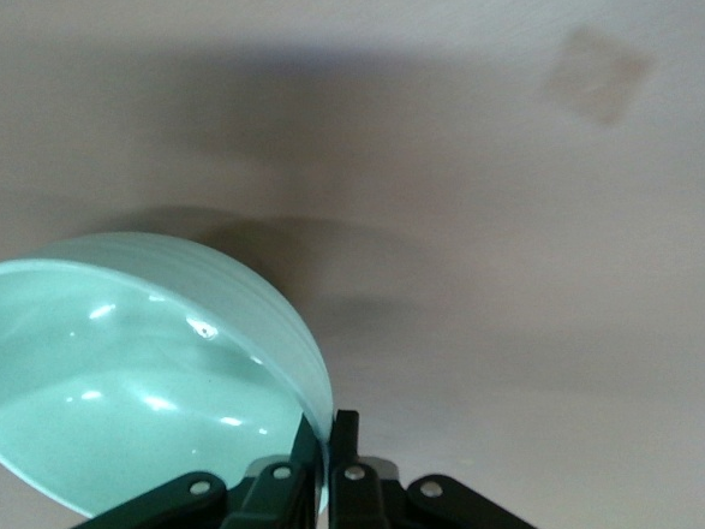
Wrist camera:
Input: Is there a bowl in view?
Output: Yes.
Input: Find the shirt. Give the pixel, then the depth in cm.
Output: Shirt not visible.
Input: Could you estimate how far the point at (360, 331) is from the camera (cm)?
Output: 20.7
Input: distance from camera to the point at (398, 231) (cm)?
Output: 18.4
